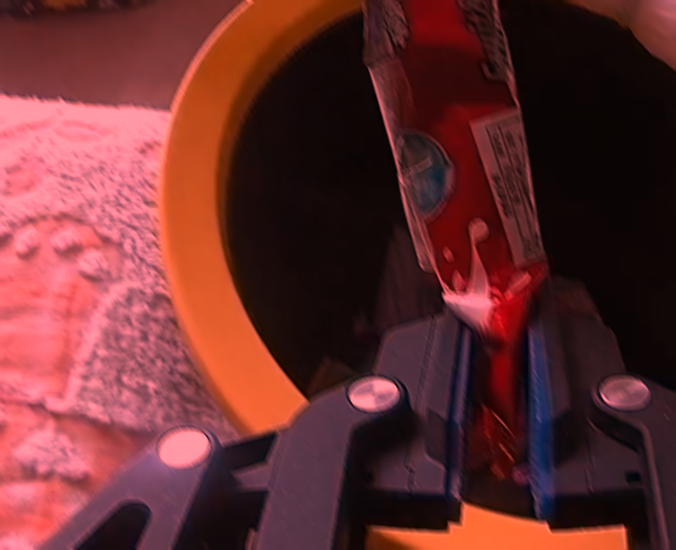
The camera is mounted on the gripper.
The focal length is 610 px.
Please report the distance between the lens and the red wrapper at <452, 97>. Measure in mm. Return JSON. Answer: {"answer_mm": 99}
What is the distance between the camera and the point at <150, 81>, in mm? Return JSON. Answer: {"answer_mm": 949}
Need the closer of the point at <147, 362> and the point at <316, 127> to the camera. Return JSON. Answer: {"answer": "point at <147, 362>"}
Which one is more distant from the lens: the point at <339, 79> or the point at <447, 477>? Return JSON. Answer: {"answer": "point at <339, 79>"}
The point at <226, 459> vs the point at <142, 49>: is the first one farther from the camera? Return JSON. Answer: {"answer": false}
